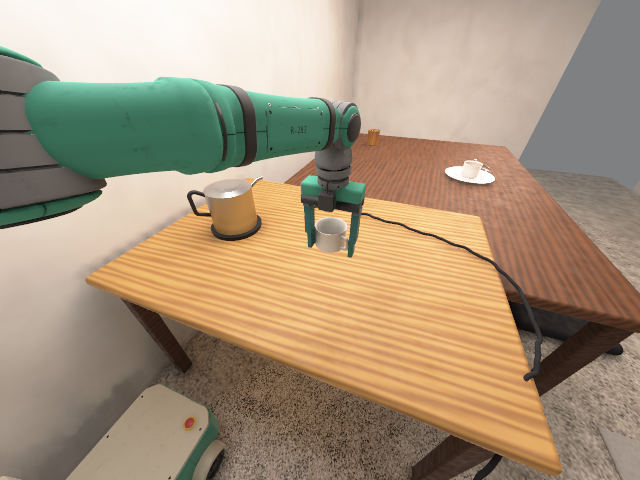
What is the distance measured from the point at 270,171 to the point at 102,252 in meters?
1.236

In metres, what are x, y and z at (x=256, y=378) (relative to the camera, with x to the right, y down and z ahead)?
(-0.346, 0.754, 1.266)

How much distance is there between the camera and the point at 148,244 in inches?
38.38

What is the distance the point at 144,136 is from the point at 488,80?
160.17 inches

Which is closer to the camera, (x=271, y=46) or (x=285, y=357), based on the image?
(x=285, y=357)

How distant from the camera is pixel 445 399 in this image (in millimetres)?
529

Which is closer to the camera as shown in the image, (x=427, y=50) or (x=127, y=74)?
(x=127, y=74)

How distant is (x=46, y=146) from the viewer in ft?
0.470

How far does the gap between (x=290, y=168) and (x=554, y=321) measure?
7.359 feet

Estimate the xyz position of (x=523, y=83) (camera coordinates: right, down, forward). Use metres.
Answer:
(2.491, -1.916, 2.847)

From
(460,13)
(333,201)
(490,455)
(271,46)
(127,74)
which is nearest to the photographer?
(333,201)

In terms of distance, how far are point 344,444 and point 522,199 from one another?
1612 mm

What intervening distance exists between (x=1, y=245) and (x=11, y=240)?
2.2 centimetres

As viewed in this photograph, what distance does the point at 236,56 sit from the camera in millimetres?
1297

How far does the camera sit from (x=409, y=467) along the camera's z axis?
990 millimetres

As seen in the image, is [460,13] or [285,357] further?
[460,13]

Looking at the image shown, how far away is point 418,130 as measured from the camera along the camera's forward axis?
351.8 centimetres

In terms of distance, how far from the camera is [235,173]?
1.498m

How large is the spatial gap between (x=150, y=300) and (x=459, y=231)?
4.083ft

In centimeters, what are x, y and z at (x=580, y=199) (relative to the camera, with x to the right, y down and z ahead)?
(333.5, -51.9, 297.8)

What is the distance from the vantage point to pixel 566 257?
0.953m

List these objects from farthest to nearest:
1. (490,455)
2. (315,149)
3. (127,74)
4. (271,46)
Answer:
(271,46) → (127,74) → (490,455) → (315,149)

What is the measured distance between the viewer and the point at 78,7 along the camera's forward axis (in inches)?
27.38
